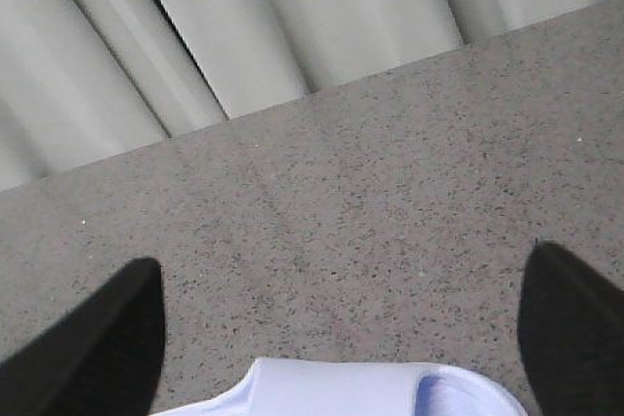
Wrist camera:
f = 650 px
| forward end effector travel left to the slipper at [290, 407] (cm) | 13.0 |
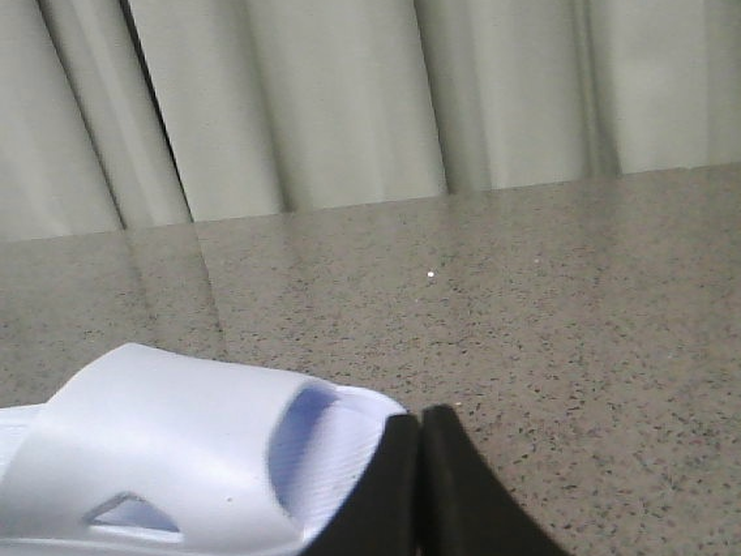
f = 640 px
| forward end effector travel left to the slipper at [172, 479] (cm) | 6.9 |
